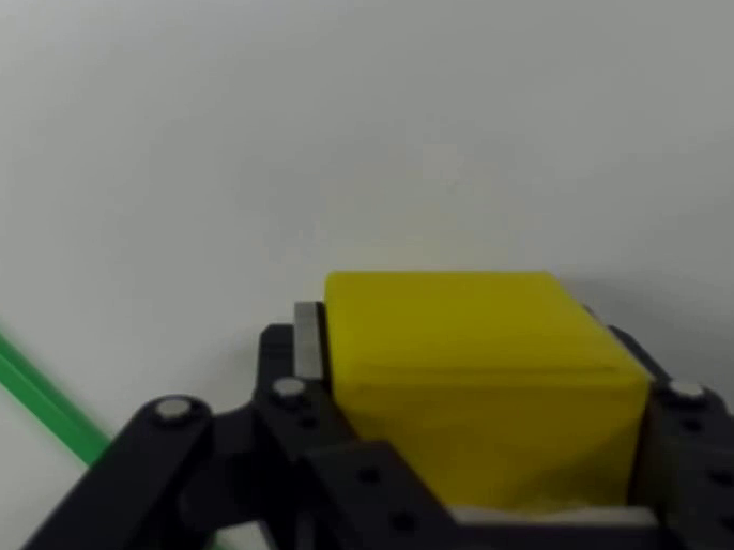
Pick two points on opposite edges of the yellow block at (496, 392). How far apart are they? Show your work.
Actual size ≈ 5.3 cm
Edge pixels: (334, 392), (648, 392)
Size in pixels = 648 - 334 = 314 px
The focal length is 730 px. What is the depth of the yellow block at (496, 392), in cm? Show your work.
Distance = focal length · actual size / size in pixels = 730 · 5.3 / 314 = 12.3 cm
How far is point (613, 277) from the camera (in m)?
0.183
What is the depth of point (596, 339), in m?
0.134
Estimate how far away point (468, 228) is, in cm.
18.2
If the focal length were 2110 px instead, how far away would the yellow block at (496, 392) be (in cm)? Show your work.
Distance = focal length · actual size / size in pixels = 2110 · 5.3 / 314 = 35.6 cm
